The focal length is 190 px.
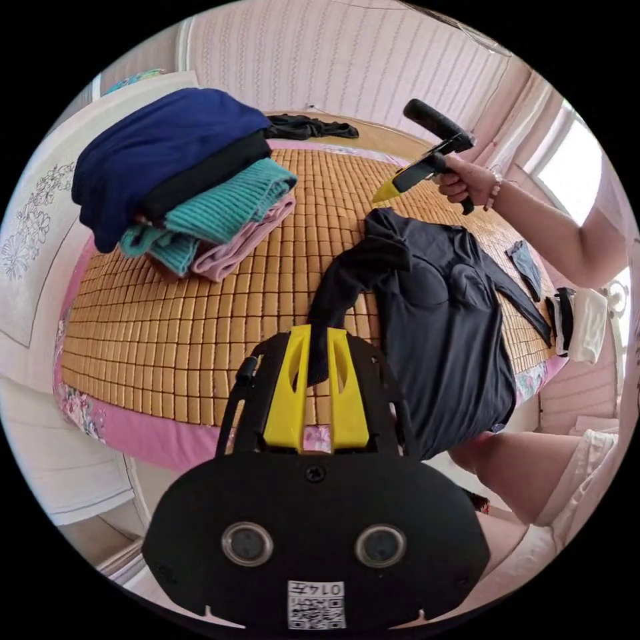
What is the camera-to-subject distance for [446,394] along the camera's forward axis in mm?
267

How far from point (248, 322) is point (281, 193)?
211 mm

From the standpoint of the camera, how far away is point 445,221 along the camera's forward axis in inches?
18.08

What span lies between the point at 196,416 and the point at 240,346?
0.124 metres

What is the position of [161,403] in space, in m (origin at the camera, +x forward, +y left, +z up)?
(0.209, 0.246, -0.117)

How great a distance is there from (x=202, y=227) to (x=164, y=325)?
179 millimetres

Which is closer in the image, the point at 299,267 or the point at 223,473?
the point at 223,473

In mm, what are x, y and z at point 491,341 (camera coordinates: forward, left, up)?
(309, -367, -33)

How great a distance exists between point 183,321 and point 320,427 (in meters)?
0.263

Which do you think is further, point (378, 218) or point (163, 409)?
point (378, 218)

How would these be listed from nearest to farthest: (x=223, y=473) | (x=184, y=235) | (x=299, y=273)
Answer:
1. (x=223, y=473)
2. (x=184, y=235)
3. (x=299, y=273)

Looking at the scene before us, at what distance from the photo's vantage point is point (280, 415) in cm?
6.8

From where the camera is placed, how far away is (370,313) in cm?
29.8

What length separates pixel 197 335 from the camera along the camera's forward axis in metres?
0.250

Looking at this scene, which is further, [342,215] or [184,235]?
[342,215]

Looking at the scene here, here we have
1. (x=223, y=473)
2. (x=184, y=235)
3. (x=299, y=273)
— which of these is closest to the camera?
(x=223, y=473)

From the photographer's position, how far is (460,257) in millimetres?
405

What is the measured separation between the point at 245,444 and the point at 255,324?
22.6 centimetres

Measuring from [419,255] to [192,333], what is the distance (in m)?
0.464

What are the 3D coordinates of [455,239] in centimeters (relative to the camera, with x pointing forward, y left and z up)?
(42.5, -38.3, 25.1)

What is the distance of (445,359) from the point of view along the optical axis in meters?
0.287

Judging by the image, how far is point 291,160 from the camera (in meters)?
0.455

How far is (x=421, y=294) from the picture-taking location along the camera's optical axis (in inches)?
12.15
